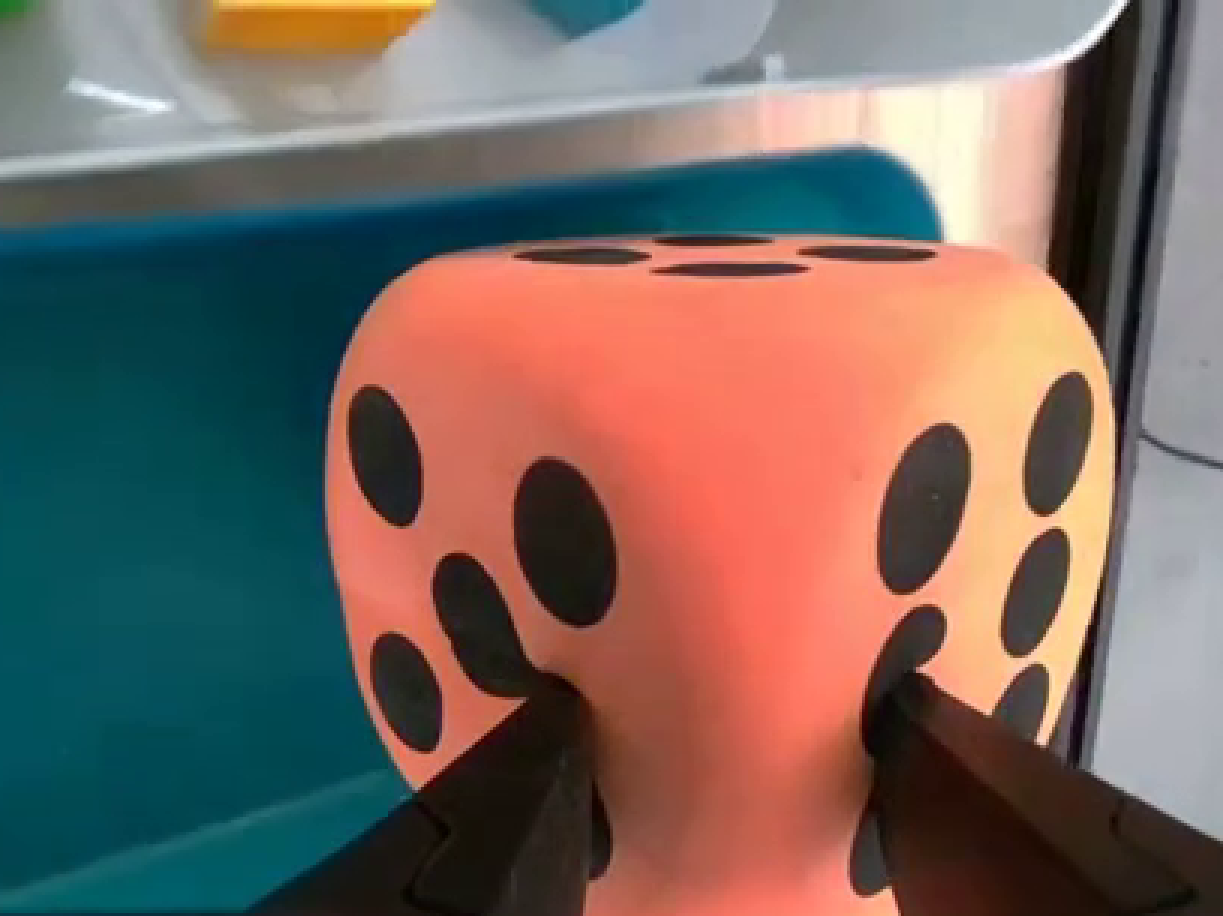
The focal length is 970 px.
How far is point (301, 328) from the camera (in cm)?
17.3
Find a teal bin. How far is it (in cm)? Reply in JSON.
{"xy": [25, 572], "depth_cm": 16.5}
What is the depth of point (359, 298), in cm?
17.6
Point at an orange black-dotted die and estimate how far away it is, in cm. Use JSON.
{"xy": [716, 587], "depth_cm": 8.4}
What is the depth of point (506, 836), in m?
0.068
